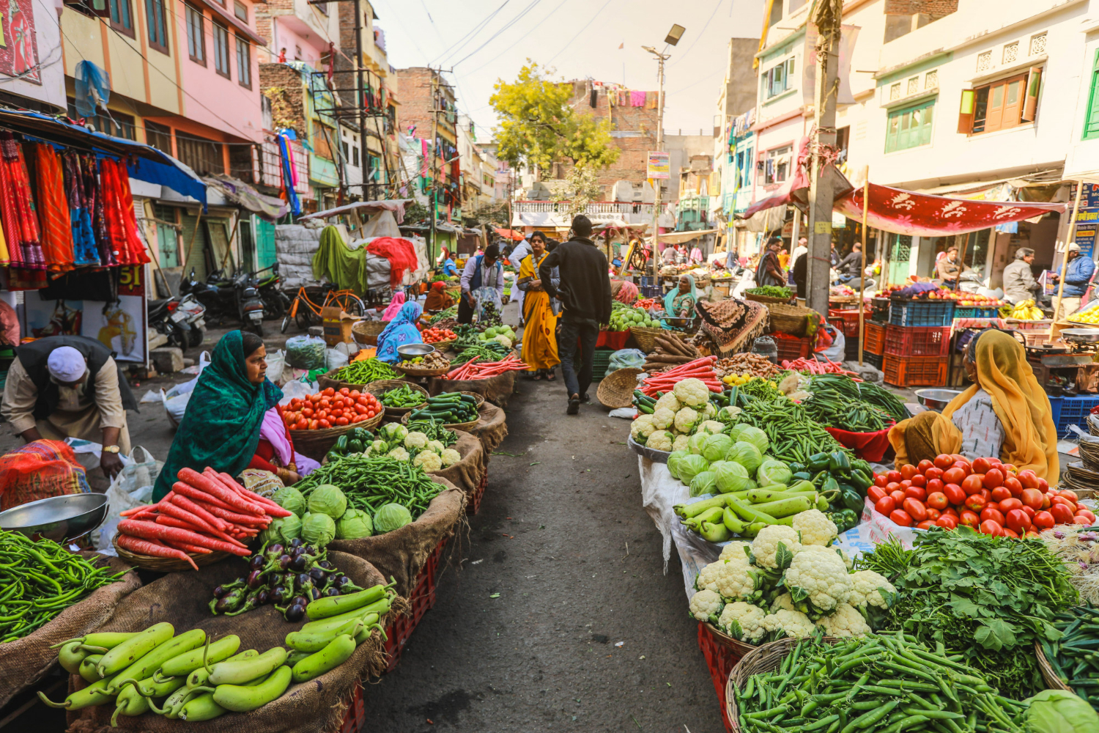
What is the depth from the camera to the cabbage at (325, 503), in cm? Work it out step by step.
Edges: (307, 501), (347, 501)
True size across the view ≈ 20.2 cm
Size in the image = 347 - 307 = 40 px
Focal length ≈ 590 px
Depth = focal length × true size / size in the image = 590 × 20.2 / 40 = 297.9 cm
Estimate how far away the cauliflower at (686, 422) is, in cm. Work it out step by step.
Edges: (686, 406), (686, 434)
True size across the view ≈ 20.7 cm
Size in the image = 434 - 406 = 28 px
Depth = focal length × true size / size in the image = 590 × 20.7 / 28 = 436.2 cm
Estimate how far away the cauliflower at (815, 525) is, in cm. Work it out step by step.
Edges: (792, 527), (837, 527)
True size across the view ≈ 21.6 cm
Size in the image = 837 - 792 = 45 px
Depth = focal length × true size / size in the image = 590 × 21.6 / 45 = 283.2 cm
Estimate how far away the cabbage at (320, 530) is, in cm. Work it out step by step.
Edges: (319, 512), (319, 547)
True size across the view ≈ 16.5 cm
Size in the image = 547 - 512 = 35 px
Depth = focal length × true size / size in the image = 590 × 16.5 / 35 = 278.1 cm
